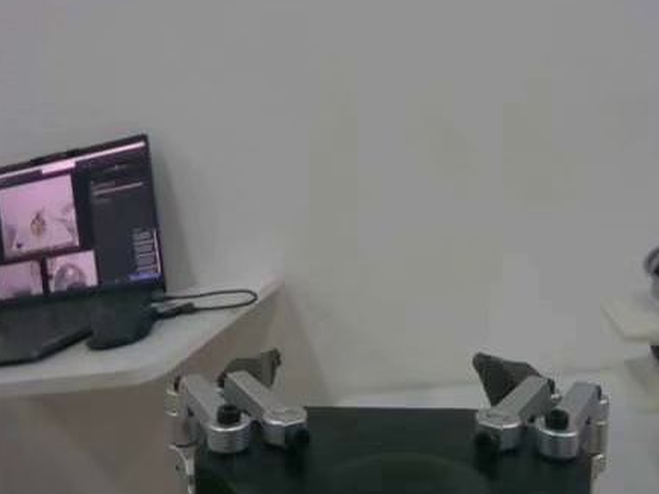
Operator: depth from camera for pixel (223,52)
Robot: Depth: 785 millimeters.
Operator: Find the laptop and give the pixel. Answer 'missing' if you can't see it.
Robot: (62,223)
